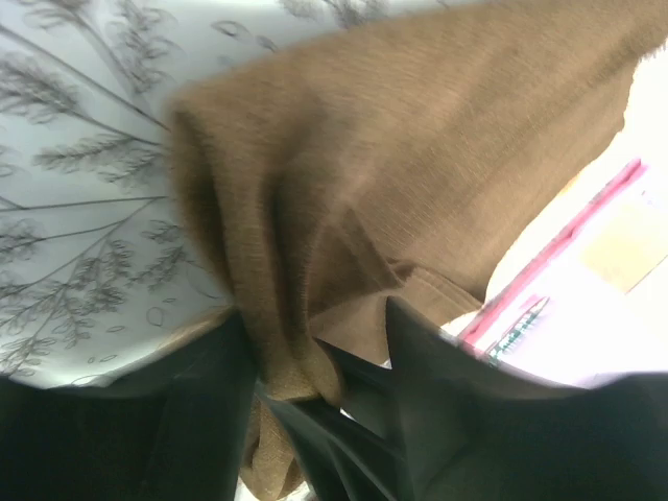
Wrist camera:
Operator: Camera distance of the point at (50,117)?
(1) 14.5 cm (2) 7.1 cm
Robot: 2
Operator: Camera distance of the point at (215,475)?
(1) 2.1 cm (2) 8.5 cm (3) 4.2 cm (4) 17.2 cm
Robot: 2
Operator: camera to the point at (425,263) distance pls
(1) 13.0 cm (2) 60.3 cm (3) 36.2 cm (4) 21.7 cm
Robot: 4
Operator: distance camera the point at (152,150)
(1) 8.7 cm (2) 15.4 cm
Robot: 1
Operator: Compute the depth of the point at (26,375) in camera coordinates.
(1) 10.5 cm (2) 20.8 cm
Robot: 1
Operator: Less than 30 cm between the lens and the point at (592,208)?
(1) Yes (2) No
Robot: 2
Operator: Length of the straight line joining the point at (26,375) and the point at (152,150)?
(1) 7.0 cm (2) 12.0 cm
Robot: 1
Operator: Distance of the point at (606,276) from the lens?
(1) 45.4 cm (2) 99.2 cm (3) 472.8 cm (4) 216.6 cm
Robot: 1
